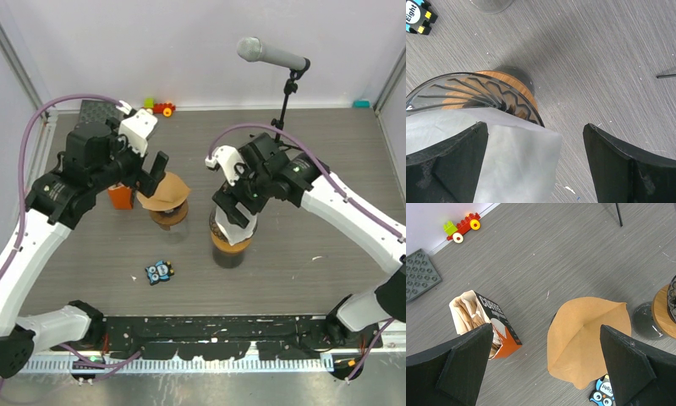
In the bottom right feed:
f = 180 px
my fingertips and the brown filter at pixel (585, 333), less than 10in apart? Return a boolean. True
